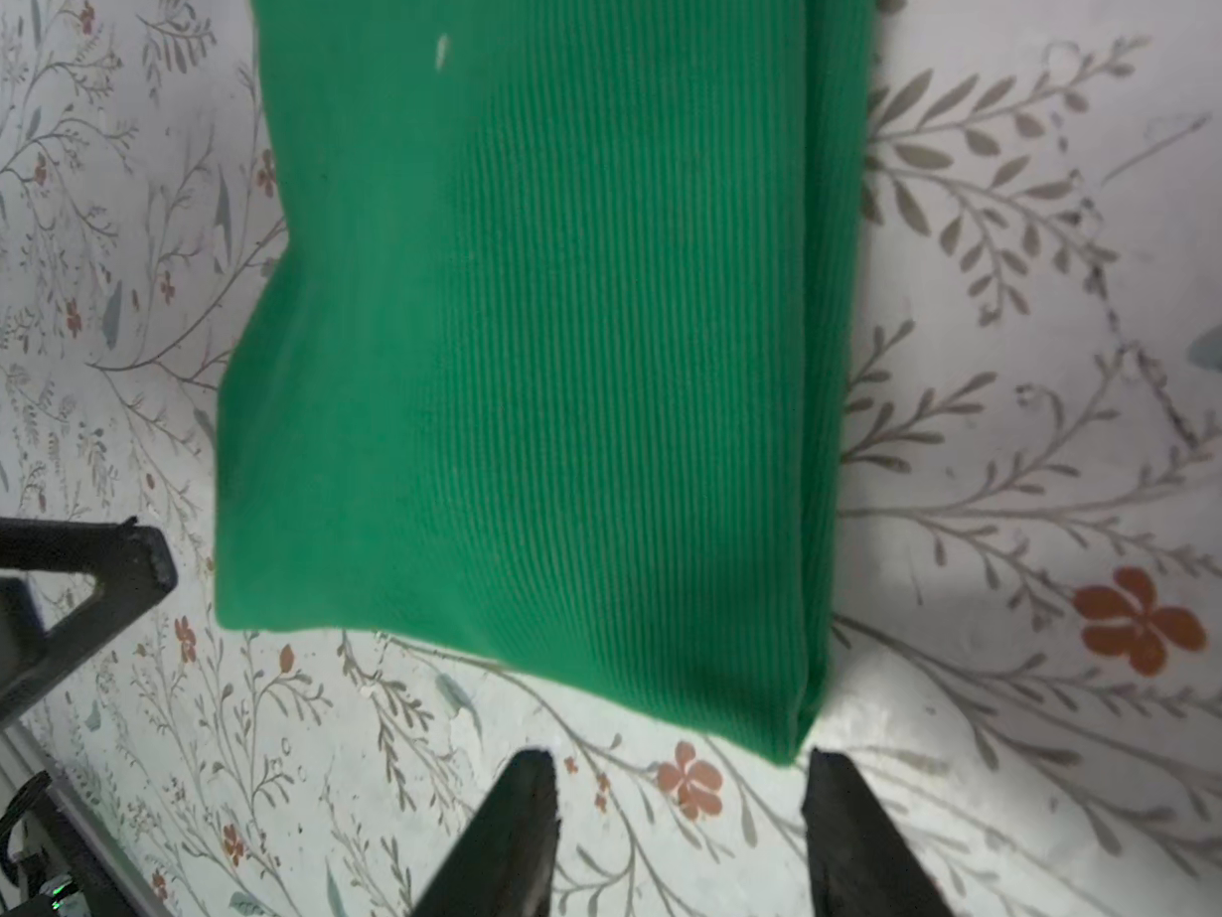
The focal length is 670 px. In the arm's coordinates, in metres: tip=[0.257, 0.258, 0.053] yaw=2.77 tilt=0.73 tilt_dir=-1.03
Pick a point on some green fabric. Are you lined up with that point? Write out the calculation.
Green fabric: pixel (538, 374)
Spot straight below the gripper: (744, 729)
Offset right in the picture ≈ -0.028 m
Offset up in the picture ≈ 0.056 m
Picture right, in the arm's axes = (cos(yaw), sin(yaw)) = (cos(2.77), sin(2.77)) = (-0.932, 0.363)
Picture up, in the arm's axes = (-sin(yaw), cos(yaw)) = (-0.363, -0.932)
Move = offset right × picture right + offset up × picture up = -0.028 × (-0.932, 0.363) + 0.056 × (-0.363, -0.932) = (0.006, -0.062) m
New position = tip + move = (0.257, 0.258) + (0.006, -0.062) = (0.263, 0.196) m
Distance to move = √(0.006² + (-0.062)²) = 0.062 m
Lined up (within 0.02 m)? 0.062 ≥ 0.02, so no
